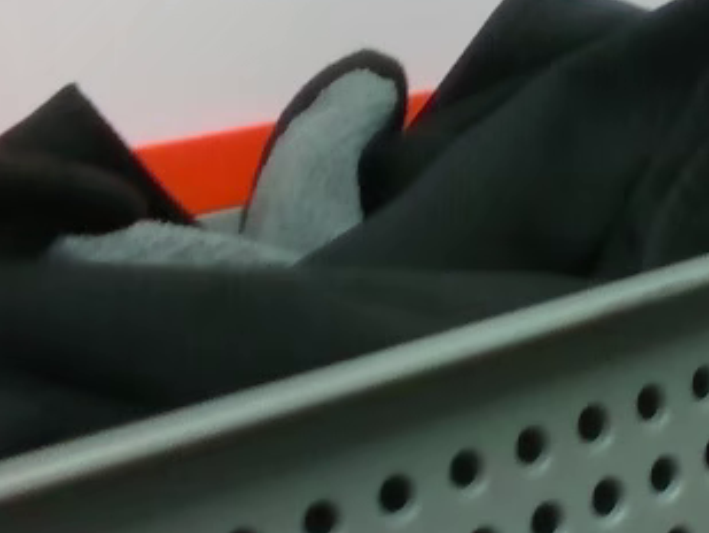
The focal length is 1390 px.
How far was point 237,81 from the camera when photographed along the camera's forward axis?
0.46m

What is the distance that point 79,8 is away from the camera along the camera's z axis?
0.45 m

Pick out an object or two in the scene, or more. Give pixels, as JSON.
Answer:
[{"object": "storage box", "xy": [661, 474]}]

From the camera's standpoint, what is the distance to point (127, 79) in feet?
1.49

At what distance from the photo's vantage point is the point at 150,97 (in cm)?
45.6

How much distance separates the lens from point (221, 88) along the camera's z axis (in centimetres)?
45.4
